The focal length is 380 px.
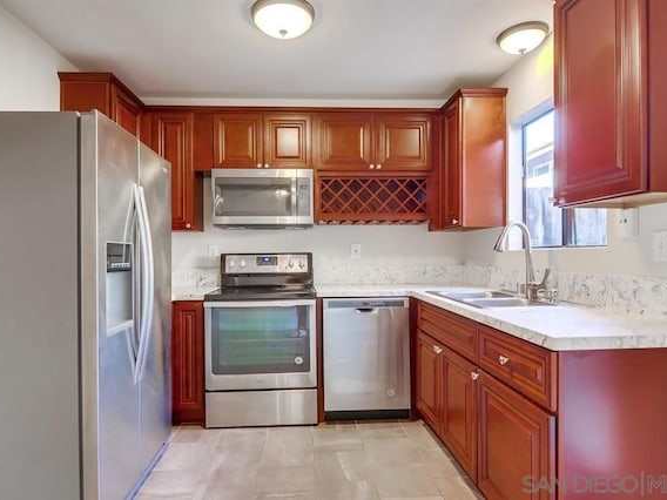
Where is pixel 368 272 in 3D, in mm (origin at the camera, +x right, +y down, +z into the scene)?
(291, 194, 3199)

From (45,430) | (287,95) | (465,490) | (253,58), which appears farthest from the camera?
(287,95)

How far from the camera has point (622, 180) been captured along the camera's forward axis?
4.11 ft

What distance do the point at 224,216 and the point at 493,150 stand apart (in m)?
1.96

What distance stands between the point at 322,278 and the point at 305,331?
0.69 meters

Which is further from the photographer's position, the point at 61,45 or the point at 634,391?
the point at 61,45

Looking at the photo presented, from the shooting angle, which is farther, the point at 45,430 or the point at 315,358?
the point at 315,358

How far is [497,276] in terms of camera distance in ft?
8.79

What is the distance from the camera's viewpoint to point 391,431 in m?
2.46

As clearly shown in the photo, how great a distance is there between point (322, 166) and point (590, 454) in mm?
2290

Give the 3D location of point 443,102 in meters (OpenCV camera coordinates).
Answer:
(0.90, -1.22, 3.13)

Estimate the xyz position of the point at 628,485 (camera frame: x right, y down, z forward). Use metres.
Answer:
(0.93, 0.74, 1.21)

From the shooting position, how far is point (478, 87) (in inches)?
113

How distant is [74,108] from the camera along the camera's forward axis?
2289 millimetres

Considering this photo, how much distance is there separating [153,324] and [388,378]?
1.55 meters

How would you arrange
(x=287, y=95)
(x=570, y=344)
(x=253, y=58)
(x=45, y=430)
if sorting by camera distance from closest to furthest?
(x=570, y=344), (x=45, y=430), (x=253, y=58), (x=287, y=95)

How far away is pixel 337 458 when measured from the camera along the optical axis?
2.14 meters

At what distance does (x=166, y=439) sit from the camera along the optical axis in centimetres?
219

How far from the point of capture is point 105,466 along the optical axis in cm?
147

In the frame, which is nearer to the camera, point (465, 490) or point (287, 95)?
point (465, 490)

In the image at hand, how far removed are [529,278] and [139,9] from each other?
2.47m

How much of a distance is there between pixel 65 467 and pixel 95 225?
0.94 metres

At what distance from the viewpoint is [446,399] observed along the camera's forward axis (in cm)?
208
